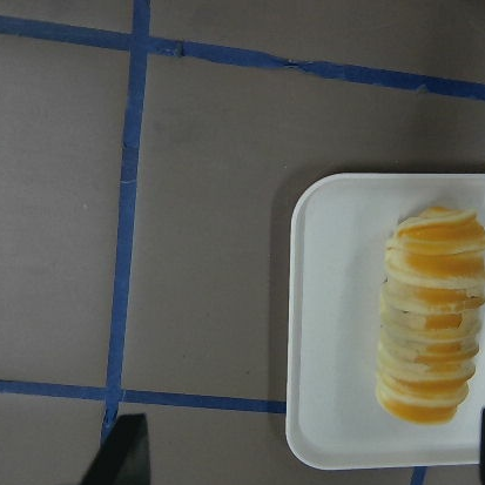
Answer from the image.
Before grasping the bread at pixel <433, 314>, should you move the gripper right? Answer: yes
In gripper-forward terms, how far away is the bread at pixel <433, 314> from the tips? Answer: ~0.176 m
